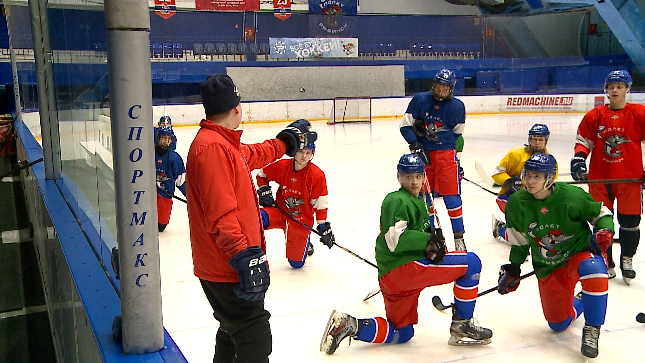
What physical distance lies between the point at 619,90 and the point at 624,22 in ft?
65.1

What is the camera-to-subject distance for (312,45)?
19.2 meters

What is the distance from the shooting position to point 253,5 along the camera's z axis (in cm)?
2012

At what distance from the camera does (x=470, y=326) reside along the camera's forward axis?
118 inches

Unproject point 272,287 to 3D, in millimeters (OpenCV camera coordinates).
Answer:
(-318, 679, 3955)

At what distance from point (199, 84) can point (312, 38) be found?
3.79 meters

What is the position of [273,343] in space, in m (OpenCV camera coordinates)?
(-0.24, 0.81, 3.10)

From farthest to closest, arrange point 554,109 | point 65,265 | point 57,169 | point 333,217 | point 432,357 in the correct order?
point 554,109, point 333,217, point 57,169, point 432,357, point 65,265

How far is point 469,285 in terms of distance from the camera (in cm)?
294

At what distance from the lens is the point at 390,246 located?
2842mm

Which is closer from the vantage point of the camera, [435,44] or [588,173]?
[588,173]

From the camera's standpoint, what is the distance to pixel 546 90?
63.8 feet

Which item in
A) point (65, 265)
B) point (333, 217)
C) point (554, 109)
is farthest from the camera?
point (554, 109)

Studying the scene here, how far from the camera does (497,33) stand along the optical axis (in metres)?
21.7

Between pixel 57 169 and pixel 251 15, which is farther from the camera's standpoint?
pixel 251 15

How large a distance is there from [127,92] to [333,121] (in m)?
15.1

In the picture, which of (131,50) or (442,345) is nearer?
(131,50)

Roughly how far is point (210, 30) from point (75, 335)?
58.3 feet

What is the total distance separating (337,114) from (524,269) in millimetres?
13166

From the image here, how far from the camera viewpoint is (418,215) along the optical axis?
293cm

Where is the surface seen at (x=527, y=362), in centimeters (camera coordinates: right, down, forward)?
(95, 83, 286)

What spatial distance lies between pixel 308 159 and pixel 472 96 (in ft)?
49.5

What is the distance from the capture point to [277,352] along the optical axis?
300cm
